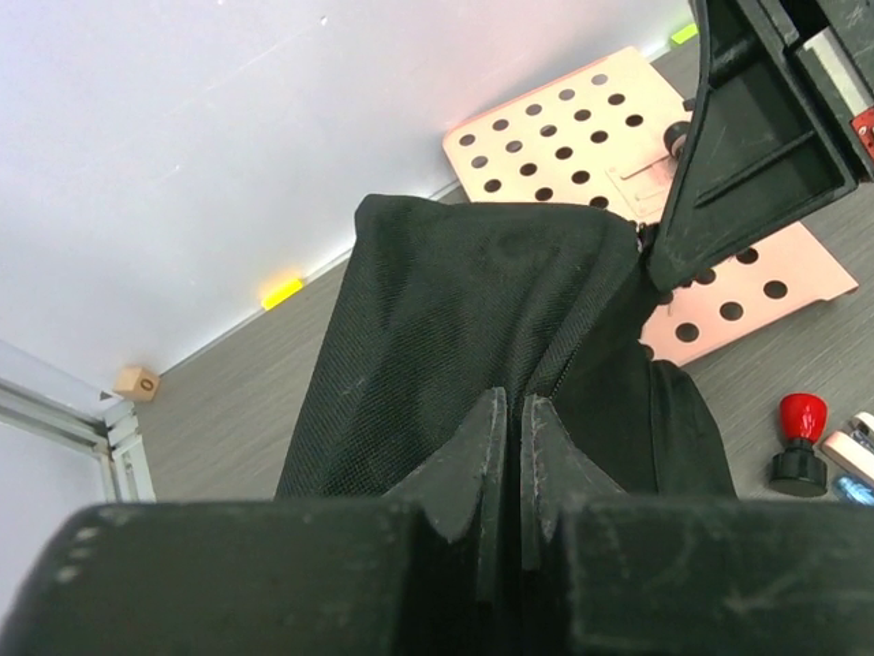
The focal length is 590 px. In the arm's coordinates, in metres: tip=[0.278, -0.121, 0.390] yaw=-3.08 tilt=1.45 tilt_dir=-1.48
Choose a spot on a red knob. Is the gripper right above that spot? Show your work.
Red knob: at (803, 409)
Spot straight below the gripper: (636, 607)
Gap right in the image ~ 0.149 m
Gap up in the image ~ 0.132 m
Image right, in the arm's axes = (cos(yaw), sin(yaw)) = (cos(-3.08), sin(-3.08)) = (-0.998, -0.062)
Image up, in the arm's axes = (-sin(yaw), cos(yaw)) = (0.062, -0.998)
Move = gap right * image right + gap up * image up = 0.149 * (-0.998, -0.062) + 0.132 * (0.062, -0.998) = (-0.141, -0.141) m
Goal = tip + move = (0.278, -0.121) + (-0.141, -0.141) = (0.137, -0.262) m
Length of the move = sqrt((-0.141)**2 + (-0.141)**2) = 0.199 m
Lined up (within 0.02 m)? 0.199 >= 0.02, so no
